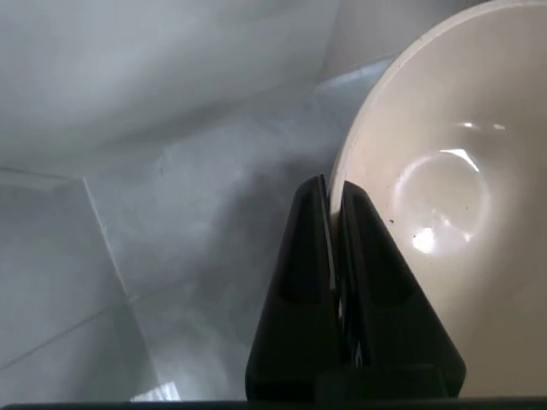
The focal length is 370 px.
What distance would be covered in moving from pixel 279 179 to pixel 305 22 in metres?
0.373

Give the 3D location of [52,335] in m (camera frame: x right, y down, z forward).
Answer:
(-0.270, 0.161, 0.475)

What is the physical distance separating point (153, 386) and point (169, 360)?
4.9cm

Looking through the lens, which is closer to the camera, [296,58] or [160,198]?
[296,58]

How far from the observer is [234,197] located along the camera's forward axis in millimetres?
647

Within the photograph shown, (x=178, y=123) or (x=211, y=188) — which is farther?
(x=211, y=188)

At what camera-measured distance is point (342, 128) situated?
2.101 ft

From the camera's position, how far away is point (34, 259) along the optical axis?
0.486 meters

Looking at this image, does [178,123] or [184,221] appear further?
[184,221]

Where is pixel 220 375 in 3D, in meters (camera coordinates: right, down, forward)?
(-0.095, 0.311, 0.681)

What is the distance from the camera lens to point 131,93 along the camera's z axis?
1.002ft

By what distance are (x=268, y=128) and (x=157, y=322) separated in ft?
1.285

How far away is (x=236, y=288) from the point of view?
668 millimetres

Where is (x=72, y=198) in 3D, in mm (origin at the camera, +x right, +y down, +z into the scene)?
(-309, -9, 599)

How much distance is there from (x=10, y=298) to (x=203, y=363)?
1.152 ft

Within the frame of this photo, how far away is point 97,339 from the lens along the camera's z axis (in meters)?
0.559

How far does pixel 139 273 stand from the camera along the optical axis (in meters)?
0.655

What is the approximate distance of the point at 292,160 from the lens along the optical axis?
64.1 cm

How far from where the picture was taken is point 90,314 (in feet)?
1.832

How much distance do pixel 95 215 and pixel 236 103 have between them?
1.173 feet

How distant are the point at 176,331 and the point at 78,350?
0.614ft
